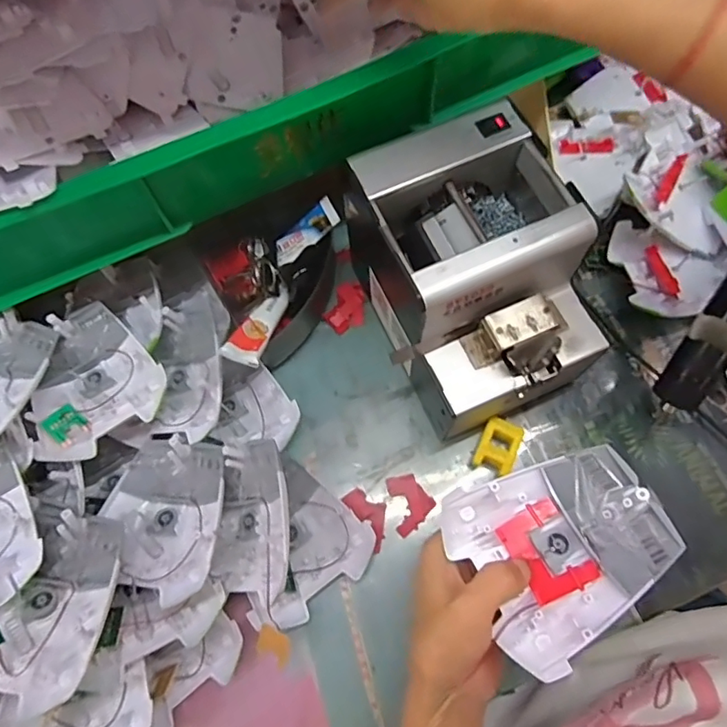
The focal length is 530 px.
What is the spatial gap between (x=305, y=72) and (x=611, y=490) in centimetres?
33.9

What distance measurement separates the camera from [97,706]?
0.338 m

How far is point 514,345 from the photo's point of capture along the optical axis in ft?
1.145

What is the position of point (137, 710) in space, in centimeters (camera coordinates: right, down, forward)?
(-14.0, 21.5, 32.8)

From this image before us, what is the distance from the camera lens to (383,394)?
17.63 inches

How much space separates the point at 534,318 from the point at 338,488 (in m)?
0.198

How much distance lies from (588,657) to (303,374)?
29.1cm

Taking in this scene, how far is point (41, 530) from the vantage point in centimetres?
34.0

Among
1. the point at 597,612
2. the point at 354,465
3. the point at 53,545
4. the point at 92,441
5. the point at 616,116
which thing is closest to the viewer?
the point at 597,612

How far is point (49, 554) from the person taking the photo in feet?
1.100

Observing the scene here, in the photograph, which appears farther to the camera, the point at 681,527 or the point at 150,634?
the point at 681,527

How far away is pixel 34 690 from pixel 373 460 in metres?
0.253

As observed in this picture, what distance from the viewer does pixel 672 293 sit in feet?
1.456

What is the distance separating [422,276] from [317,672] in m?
0.285

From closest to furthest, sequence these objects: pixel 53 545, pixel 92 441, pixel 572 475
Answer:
1. pixel 572 475
2. pixel 53 545
3. pixel 92 441

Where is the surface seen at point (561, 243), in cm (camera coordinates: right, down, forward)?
(12.2, -7.4, 32.7)

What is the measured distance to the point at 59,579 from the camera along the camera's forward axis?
329mm

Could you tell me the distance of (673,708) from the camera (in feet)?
0.772

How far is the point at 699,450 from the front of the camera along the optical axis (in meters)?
0.417

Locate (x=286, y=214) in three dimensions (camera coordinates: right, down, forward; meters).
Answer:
(-0.066, -0.128, 0.452)

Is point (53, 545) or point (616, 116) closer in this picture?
point (53, 545)

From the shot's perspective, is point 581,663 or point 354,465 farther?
point 354,465

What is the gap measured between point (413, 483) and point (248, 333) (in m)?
0.170
